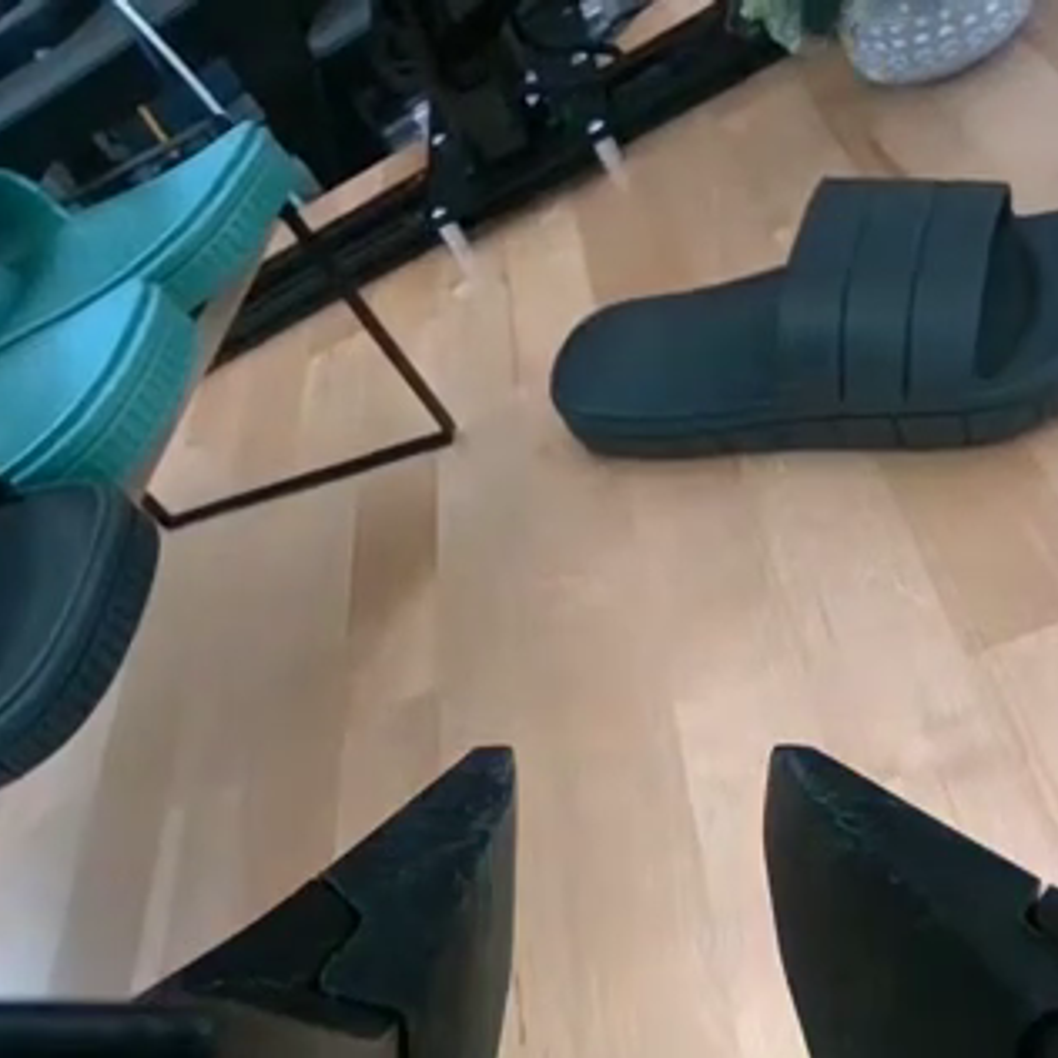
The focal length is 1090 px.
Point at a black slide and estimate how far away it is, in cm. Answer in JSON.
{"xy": [952, 316], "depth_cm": 35.7}
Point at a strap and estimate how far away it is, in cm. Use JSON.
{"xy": [969, 215], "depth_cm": 37.1}
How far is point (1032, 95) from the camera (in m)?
0.487
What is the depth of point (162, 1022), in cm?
3.5
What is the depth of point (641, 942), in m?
0.322
